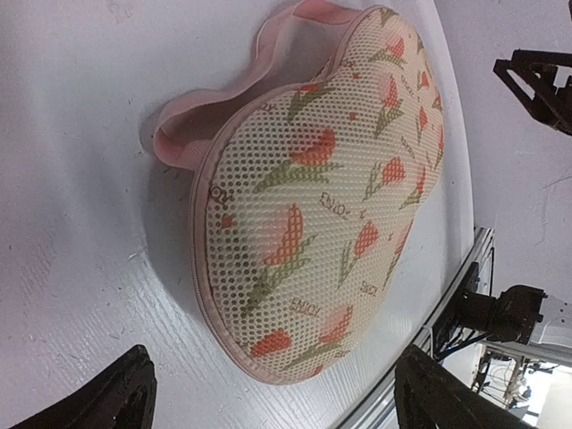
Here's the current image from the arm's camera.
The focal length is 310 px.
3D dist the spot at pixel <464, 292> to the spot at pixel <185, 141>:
48.8 cm
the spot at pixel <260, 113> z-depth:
14.7 cm
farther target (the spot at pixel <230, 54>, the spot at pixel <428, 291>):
the spot at pixel <428, 291>
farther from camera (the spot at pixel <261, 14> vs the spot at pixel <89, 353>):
the spot at pixel <261, 14>
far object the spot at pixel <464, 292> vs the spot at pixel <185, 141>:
the spot at pixel <464, 292>
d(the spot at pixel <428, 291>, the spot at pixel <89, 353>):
40.6 cm
